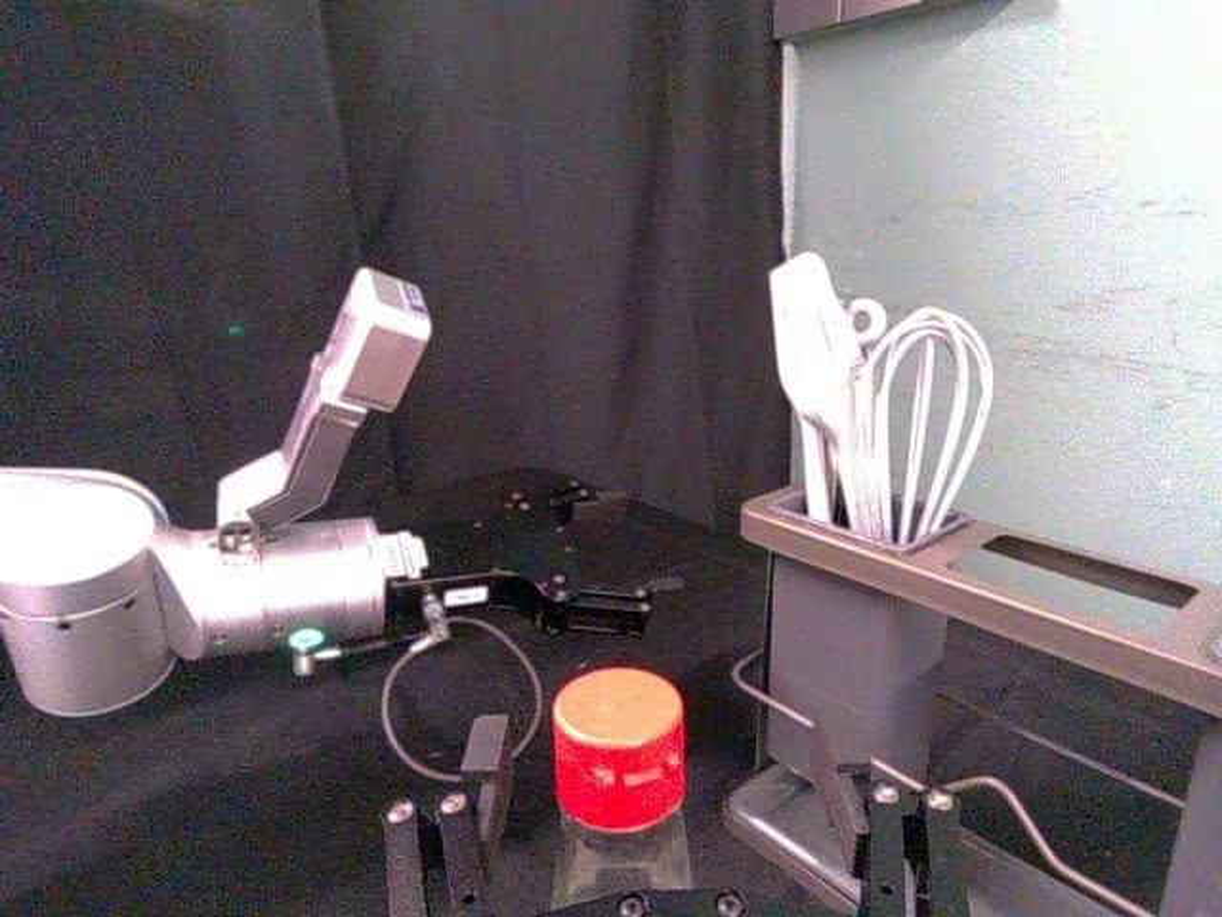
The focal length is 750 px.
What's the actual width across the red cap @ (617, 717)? 28mm
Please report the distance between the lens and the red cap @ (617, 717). 163mm
